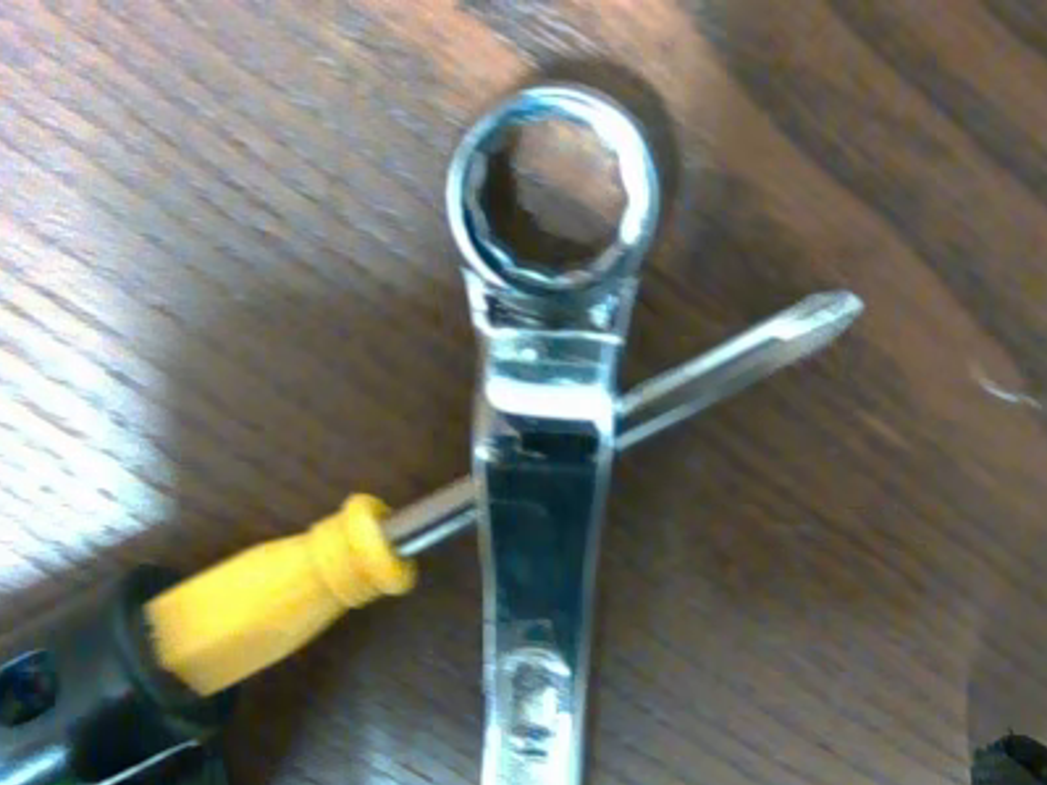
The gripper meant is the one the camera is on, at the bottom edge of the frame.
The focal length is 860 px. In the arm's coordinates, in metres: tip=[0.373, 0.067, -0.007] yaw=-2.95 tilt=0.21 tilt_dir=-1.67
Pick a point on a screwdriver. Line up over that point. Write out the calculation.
Screwdriver: at (237, 618)
Where the gripper would land: (596, 737)
Gap right in the picture: about -0.038 m
Gap up in the picture: about 0.020 m
Picture right, in the arm's axes = (cos(yaw), sin(yaw)) = (cos(-2.95), sin(-2.95)) = (-0.982, -0.190)
Picture up, in the arm's axes = (-sin(yaw), cos(yaw)) = (0.190, -0.982)
Move = gap right * picture right + gap up * picture up = -0.038 * (-0.982, -0.190) + 0.020 * (0.190, -0.982) = (0.041, -0.012) m
Target = tip + move = (0.373, 0.067) + (0.041, -0.012) = (0.414, 0.055) m
Length of the move = sqrt(0.041^2 + (-0.012)^2) = 0.043 m
Lined up before the move (within 0.02 m)? 0.043 >= 0.02, so no
